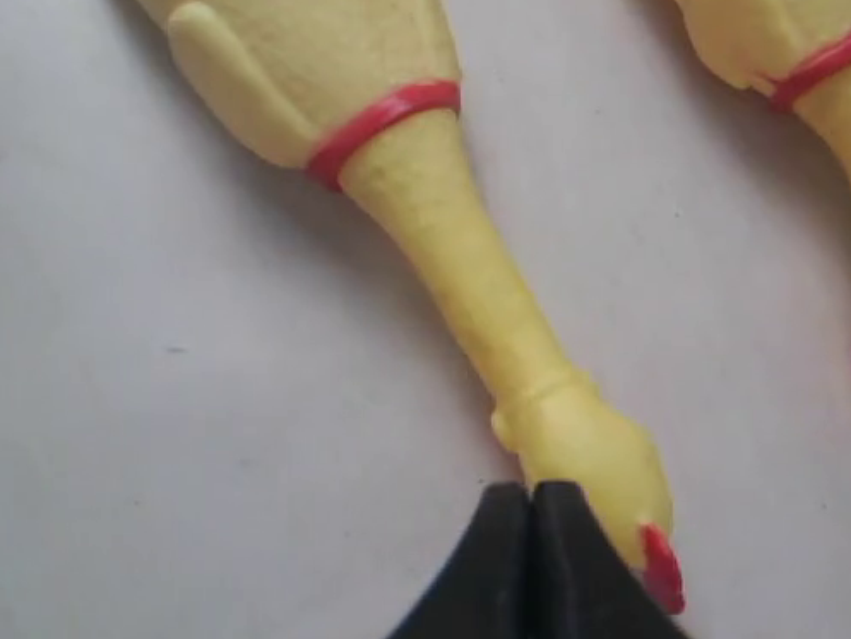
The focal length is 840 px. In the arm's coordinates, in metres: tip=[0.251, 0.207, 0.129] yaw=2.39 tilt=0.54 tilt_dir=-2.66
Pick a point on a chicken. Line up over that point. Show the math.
Chicken: at (315, 47)
Where the gripper would land: (427, 490)
Gap right in the image ≈ -0.038 m
Gap up in the image ≈ 0.117 m
Image right, in the arm's axes = (cos(yaw), sin(yaw)) = (cos(2.39), sin(2.39)) = (-0.731, 0.683)
Image up, in the arm's axes = (-sin(yaw), cos(yaw)) = (-0.683, -0.731)
Move = gap right · image right + gap up · image up = -0.038 · (-0.731, 0.683) + 0.117 · (-0.683, -0.731) = (-0.052, -0.111) m
Goal = tip + move = (0.251, 0.207) + (-0.052, -0.111) = (0.199, 0.096) m
Distance to move = √((-0.052)² + (-0.111)²) = 0.123 m
Lined up already (within 0.02 m)? 0.123 ≥ 0.02, so no
